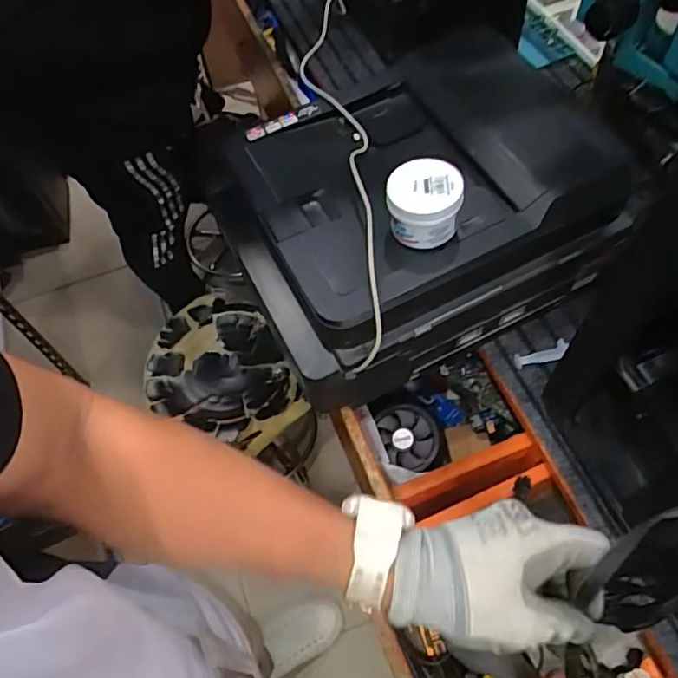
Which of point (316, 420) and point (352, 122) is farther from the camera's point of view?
point (316, 420)

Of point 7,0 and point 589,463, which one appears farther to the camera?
point 7,0

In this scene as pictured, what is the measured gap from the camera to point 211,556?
1.265 feet

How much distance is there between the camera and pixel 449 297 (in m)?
0.636

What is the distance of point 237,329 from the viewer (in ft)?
3.796

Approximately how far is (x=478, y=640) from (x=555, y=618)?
0.164 feet

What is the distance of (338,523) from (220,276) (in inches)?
56.03

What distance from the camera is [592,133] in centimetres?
66.2

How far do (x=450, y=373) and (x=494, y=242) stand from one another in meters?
0.262

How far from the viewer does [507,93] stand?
30.24 inches

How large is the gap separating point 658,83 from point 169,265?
1.053m

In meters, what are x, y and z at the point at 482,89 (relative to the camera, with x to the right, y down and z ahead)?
(0.191, -0.332, 0.768)

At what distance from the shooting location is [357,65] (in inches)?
43.13

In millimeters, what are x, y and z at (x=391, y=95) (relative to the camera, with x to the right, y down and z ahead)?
(70, -326, 774)

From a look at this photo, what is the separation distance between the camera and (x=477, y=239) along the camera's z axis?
63.4 cm

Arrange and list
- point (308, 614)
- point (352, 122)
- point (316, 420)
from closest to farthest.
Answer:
point (352, 122), point (308, 614), point (316, 420)

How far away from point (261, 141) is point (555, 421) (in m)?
0.503

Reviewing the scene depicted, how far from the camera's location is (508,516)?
14.35 inches

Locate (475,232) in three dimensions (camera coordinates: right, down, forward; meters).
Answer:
(0.155, -0.120, 0.653)

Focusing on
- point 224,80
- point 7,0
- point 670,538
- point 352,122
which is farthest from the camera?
point 224,80

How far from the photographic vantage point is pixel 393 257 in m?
0.627

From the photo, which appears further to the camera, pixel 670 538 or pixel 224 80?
pixel 224 80

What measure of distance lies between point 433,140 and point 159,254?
0.801 metres
